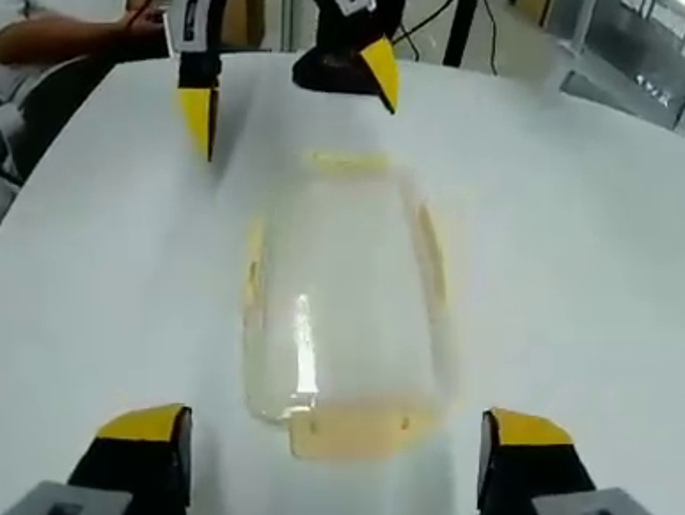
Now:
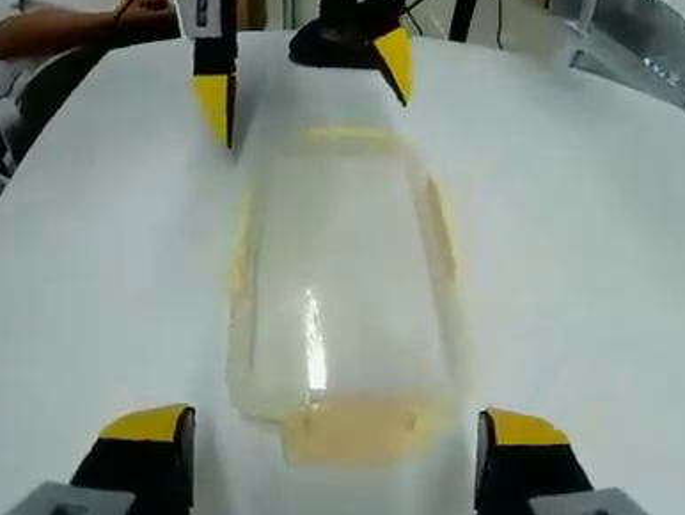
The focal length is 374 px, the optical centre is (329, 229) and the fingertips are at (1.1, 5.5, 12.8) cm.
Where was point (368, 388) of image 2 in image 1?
[365, 392]
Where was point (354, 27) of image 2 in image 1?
[348, 49]
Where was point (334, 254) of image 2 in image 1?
[331, 268]
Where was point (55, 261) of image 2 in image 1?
[67, 270]
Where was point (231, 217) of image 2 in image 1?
[229, 230]
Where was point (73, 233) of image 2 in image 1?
[84, 243]
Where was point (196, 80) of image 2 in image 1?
[180, 93]
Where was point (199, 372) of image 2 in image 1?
[203, 375]
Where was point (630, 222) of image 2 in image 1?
[614, 242]
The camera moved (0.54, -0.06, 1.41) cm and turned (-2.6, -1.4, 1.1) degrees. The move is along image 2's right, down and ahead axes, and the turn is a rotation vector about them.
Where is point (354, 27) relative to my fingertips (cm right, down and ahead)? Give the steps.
Same point in image 1: (348, 49)
Lens distortion: too large to triangulate
Estimated depth ≈ 19.4 cm
Right of the camera ≈ 1.4 cm
Down from the camera ≈ -11.7 cm
Offset = (right, down, depth) - fingertips = (1.4, -11.7, 19.4) - (1.1, 5.5, 12.8) = (0.3, -17.2, 6.6) cm
Between the fingers? no
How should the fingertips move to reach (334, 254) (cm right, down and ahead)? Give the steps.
Same point in image 1: (331, 268)
Lens distortion: small
Corrected for the turn = (331, 268) rotated by (2.6, 1.4, -1.1) degrees = (341, 251)
Parallax in x = 341 - 334 = 7 px, too small to triangulate
Estimated depth ≈ 20.4 cm
Right of the camera = (x - centre x) × depth / focal length = (334 - 329) × 20.4 / 374 = 0.3 cm
Down from the camera = (y - centre y) × depth / focal length = (254 - 229) × 20.4 / 374 = 1.4 cm
Offset = (right, down, depth) - fingertips = (0.3, 1.4, 20.4) - (1.1, 5.5, 12.8) = (-0.8, -4.1, 7.6) cm
Between the fingers? no
